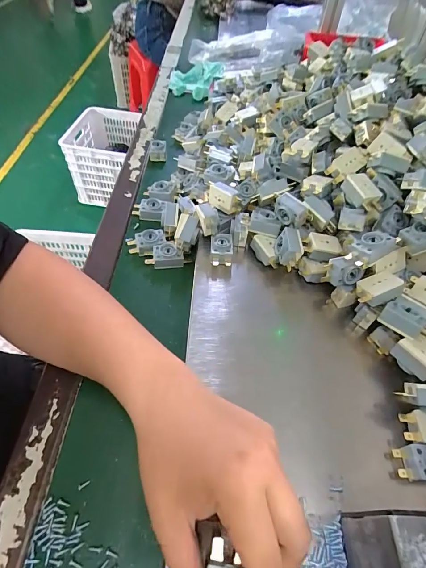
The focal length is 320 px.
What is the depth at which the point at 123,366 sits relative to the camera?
0.808ft

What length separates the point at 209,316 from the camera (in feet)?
1.122

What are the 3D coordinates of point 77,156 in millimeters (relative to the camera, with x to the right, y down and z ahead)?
(-639, -601, 1503)

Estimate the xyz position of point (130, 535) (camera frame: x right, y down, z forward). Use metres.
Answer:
(-0.063, 0.193, 0.246)

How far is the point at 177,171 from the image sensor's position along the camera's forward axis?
50.4 cm

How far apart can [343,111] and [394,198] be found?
16.2cm

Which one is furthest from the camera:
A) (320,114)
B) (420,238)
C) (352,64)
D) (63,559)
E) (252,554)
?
(352,64)

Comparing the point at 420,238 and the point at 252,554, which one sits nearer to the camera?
the point at 252,554

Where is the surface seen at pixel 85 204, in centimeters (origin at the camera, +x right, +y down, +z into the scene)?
(-69.9, -43.8, 176.0)

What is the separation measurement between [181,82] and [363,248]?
25.97 inches

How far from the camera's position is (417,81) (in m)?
0.467

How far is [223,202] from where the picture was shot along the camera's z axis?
0.401 meters

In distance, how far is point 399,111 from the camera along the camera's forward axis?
1.378ft

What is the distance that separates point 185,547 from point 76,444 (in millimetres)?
142

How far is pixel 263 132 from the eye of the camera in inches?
19.97

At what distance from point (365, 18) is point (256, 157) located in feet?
3.149

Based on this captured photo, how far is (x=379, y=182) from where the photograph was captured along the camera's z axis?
1.178 feet

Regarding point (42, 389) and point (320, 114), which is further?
point (320, 114)

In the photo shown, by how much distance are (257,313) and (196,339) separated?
7.9 cm

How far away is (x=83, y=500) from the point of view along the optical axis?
0.841ft

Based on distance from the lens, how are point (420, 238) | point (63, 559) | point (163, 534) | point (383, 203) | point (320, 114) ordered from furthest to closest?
point (320, 114) → point (383, 203) → point (420, 238) → point (63, 559) → point (163, 534)

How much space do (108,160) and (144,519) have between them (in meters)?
1.501

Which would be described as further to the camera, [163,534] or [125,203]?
[125,203]
